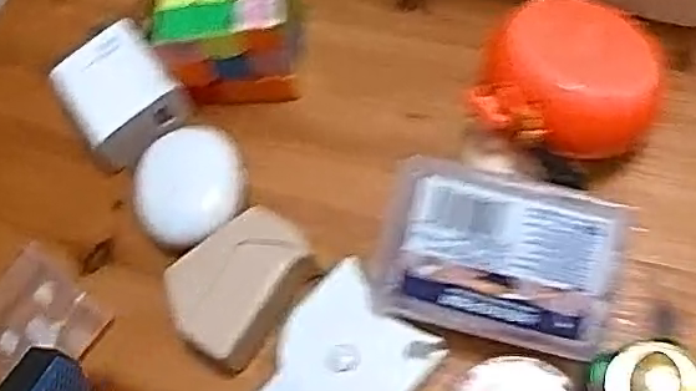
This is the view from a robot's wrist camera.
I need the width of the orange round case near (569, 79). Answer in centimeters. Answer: Probably around 7 cm.
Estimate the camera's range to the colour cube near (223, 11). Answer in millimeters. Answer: It's about 310 mm away.
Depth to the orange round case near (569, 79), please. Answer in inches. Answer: Estimated at 11 in.
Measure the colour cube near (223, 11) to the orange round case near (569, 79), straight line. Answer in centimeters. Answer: 14 cm
